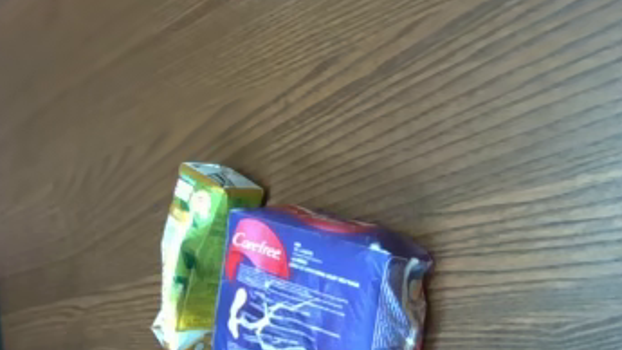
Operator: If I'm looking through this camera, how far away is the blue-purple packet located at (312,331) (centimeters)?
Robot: 32.0 cm.
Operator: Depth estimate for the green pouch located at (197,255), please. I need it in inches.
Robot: 16.4 in.
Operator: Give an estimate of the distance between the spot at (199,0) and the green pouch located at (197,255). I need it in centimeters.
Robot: 21.9 cm.
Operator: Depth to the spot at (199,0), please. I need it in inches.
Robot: 19.8 in.
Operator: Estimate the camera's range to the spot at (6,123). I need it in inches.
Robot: 28.1 in.
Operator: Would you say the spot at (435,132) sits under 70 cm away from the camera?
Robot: Yep.
